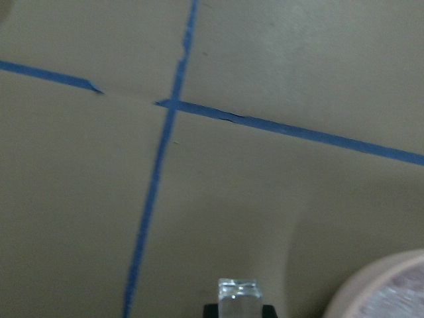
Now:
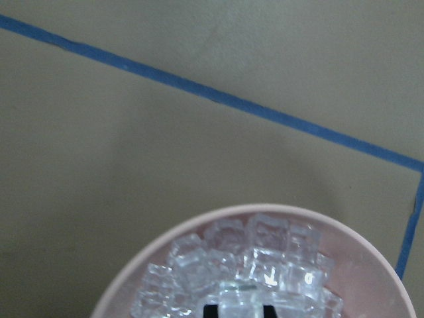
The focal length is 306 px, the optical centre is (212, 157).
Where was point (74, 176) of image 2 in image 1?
[249, 224]
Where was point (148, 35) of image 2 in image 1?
[298, 103]
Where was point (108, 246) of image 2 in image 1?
[282, 282]
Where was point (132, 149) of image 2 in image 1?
[294, 198]
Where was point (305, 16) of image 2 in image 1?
out of view
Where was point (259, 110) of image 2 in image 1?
[402, 155]
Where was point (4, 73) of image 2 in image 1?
[191, 146]
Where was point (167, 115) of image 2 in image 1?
[321, 167]
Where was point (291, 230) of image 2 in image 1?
out of view
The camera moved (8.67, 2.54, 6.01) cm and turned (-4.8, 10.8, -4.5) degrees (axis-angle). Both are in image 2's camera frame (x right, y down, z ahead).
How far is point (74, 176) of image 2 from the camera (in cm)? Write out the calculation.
Same point in image 1: (249, 224)
Lens distortion: small
With the camera's turn undone = (249, 224) rotated by (4.8, -10.8, 4.5) degrees = (187, 198)
Parallax in x = 187 - 74 = 113 px
Pixels from centre = 187 - 212 = -25 px
Depth = (focal length * move right - pixels from centre * move ahead) / parallax = (306 * 8.67 - (-25) * 6.01) / 113 = (2653.02 - (-150.25)) / 113 = 2803.27 / 113 = 24.8 cm
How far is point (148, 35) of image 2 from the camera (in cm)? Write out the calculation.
Same point in image 1: (298, 103)
Lens distortion: small
With the camera's turn undone = (298, 103) rotated by (4.8, -10.8, 4.5) degrees = (244, 83)
Parallax in x = 244 - 148 = 96 px
Pixels from centre = 244 - 212 = 32 px
Depth = (focal length * move right - pixels from centre * move ahead) / parallax = (306 * 8.67 - 32 * 6.01) / 96 = (2653.02 - 192.32) / 96 = 2460.7 / 96 = 25.6 cm
